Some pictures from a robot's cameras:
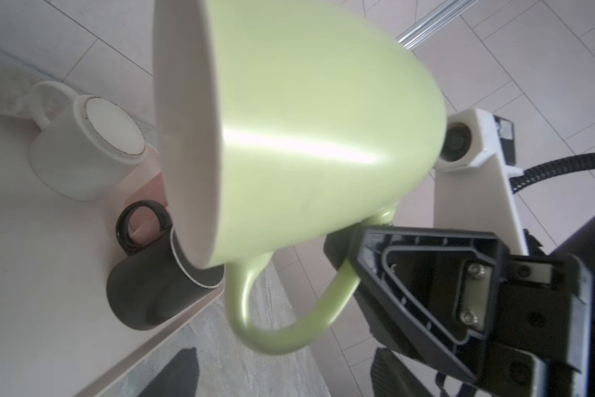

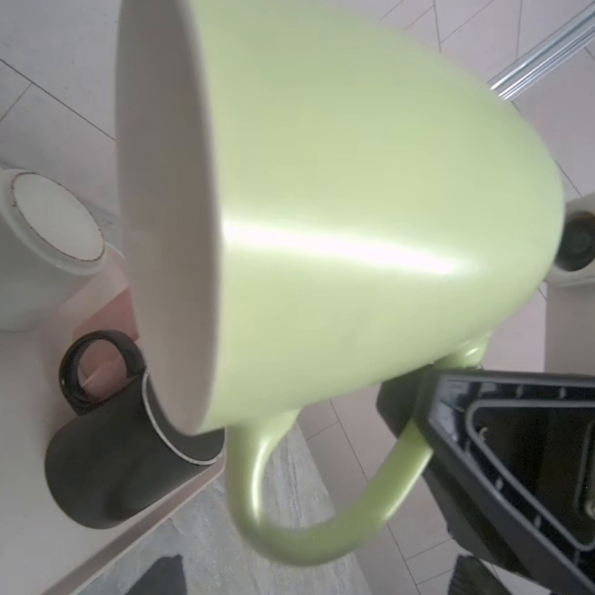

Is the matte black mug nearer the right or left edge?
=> Left.
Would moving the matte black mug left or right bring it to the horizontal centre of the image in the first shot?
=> Right.
